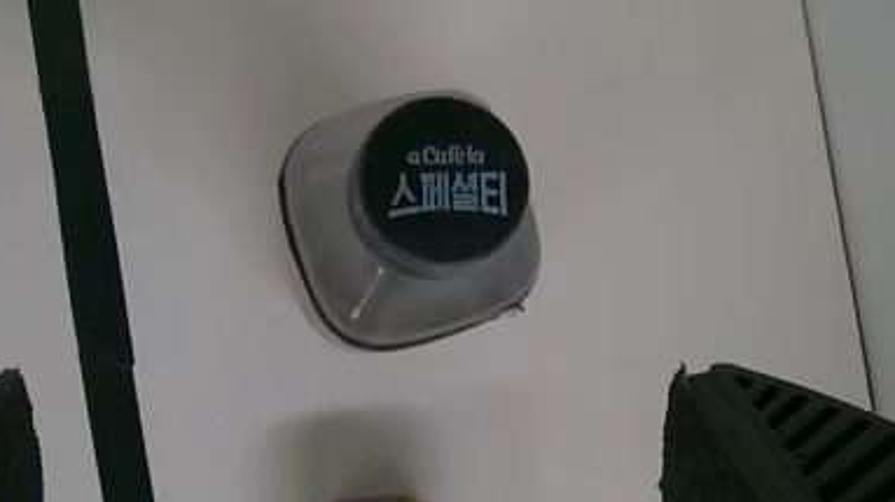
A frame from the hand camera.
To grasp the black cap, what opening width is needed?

0.039 meters

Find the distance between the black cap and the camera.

0.203 meters

